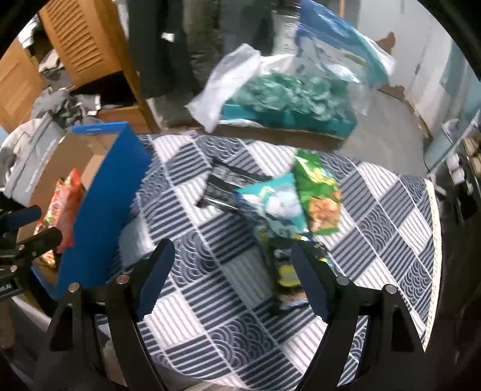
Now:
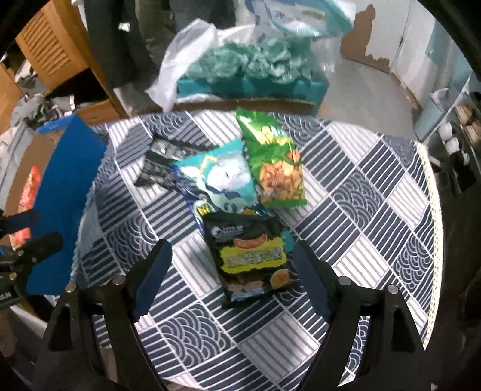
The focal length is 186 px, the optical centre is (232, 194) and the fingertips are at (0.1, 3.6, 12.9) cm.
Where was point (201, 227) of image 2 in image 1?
[257, 248]
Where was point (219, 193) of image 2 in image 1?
[275, 220]
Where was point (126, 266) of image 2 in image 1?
[179, 278]
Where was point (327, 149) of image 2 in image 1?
[356, 186]
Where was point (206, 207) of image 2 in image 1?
[264, 231]
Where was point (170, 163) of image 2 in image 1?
[232, 189]
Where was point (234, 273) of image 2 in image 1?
[289, 286]
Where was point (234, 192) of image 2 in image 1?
[288, 220]
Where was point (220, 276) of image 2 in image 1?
[274, 289]
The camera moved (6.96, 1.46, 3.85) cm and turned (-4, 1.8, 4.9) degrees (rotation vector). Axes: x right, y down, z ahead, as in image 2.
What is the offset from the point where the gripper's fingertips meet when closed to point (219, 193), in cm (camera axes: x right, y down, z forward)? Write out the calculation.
Same point in image 1: (275, 220)
Lens distortion: small
Without the rotation = (275, 220) rotated by (4, -1.8, -4.9) degrees = (270, 203)
Disparity in x = 270 − 219 = 51 px
Pixels from centre = 270 − 232 = 38 px
Depth = (focal length × move right − pixels from centre × move ahead) / disparity = (186 × 6.96 − 38 × 3.85) / 51 = (1294.56 − 146.3) / 51 = 1148.26 / 51 = 22.5 cm
Right of the camera = (x − centre x) × depth / focal length = (219 − 232) × 22.5 / 186 = -1.6 cm
Down from the camera = (y − centre y) × depth / focal length = (193 − 194) × 22.5 / 186 = -0.1 cm
From the fingertips = (right, down, depth) − fingertips = (-1.6, -0.1, 22.5) − (0.1, 3.6, 12.9) = (-1.7, -3.7, 9.6) cm
Would closing now pinch that exact spot? no
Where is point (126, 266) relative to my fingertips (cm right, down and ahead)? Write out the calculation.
Same point in image 1: (179, 278)
Lens distortion: too large to triangulate
Depth by eye ≈ 21.0 cm
Right of the camera ≈ -14.5 cm
Down from the camera ≈ 9.7 cm
From the fingertips = (right, down, depth) − fingertips = (-14.5, 9.7, 21.0) − (0.1, 3.6, 12.9) = (-14.6, 6.1, 8.1) cm
Would closing now pinch that exact spot? no
